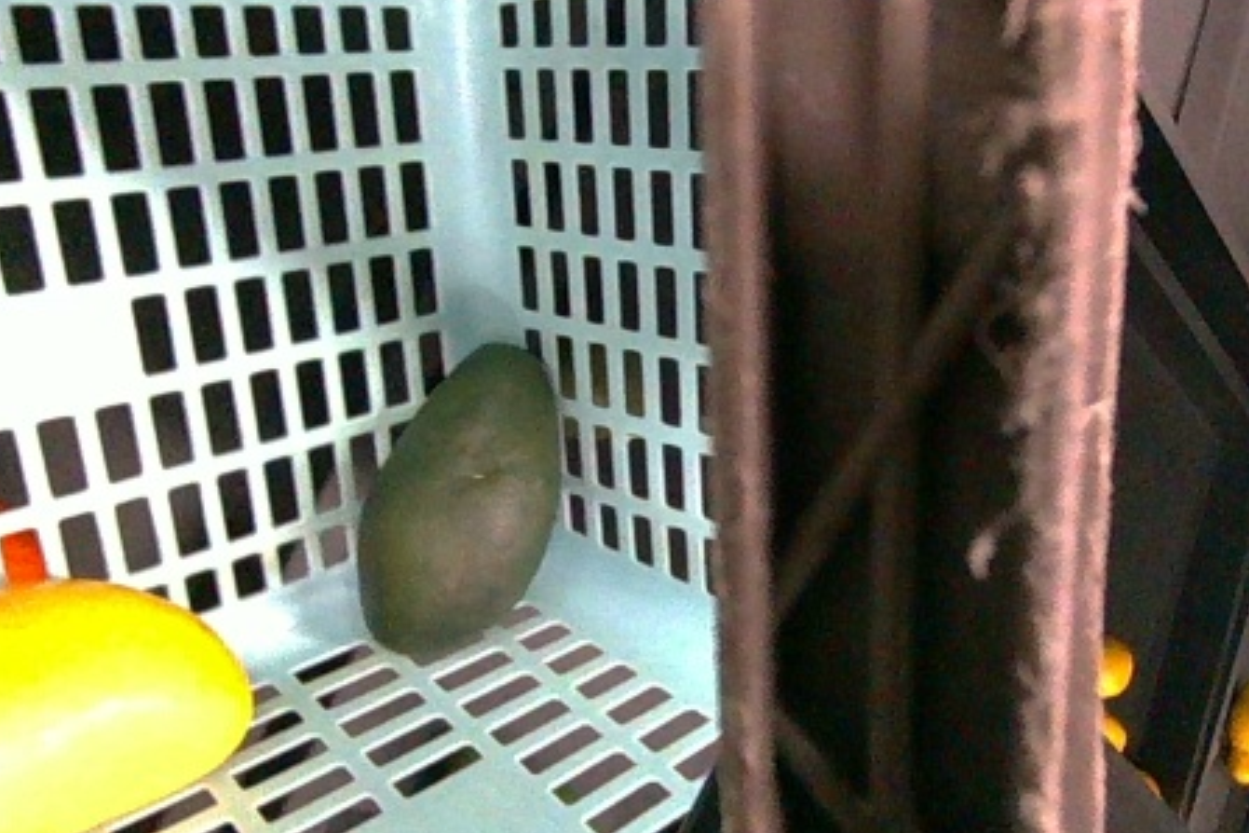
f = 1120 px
To shift a digital zoom from framing the dark green avocado to framing the yellow mango, which horizontal direction must the view pan in the image, right or left?
=> left
After the dark green avocado and the yellow mango trade places, the yellow mango ends up on which side of where it started in the image, left or right?
=> right
Counting pixel rows from the top of the image, which of the dark green avocado or the yellow mango has the lower row index?
=> the dark green avocado
Suppose the image is a map with north at the bottom. Is the yellow mango north of the dark green avocado?
=> yes
